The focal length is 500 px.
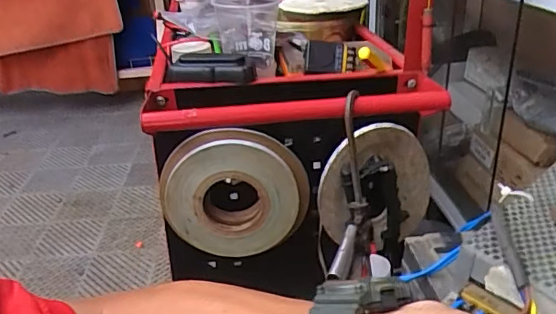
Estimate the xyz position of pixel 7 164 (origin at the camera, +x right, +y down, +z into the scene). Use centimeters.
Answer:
(-108.4, 2.9, 199.5)

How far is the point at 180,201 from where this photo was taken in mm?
631

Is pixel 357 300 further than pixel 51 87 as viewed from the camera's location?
No

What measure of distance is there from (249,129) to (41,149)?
5.745 feet

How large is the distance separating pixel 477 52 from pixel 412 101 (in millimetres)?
799

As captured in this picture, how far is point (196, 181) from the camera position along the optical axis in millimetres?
613

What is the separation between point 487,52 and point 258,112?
913mm

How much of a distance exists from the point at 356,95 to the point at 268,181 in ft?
0.49

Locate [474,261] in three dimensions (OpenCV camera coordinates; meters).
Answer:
(0.132, 0.070, 0.341)

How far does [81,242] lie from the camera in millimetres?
1587

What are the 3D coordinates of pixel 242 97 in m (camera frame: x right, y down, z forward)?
(-0.043, -0.072, 0.614)

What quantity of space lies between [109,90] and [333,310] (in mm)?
2211

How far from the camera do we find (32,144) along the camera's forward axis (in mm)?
2103

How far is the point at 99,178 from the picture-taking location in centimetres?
184.5

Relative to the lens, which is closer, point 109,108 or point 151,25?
point 151,25

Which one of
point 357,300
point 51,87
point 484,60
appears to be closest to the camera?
point 357,300

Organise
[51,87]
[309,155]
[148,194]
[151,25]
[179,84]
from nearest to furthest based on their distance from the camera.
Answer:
[179,84] → [309,155] → [148,194] → [151,25] → [51,87]

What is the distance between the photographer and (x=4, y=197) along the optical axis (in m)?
1.81

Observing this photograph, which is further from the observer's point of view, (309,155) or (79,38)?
(79,38)

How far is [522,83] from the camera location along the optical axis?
101.8cm

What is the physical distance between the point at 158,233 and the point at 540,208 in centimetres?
132.1

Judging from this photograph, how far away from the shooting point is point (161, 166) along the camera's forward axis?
636 millimetres

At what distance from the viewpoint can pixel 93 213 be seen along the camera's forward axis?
166.3 cm
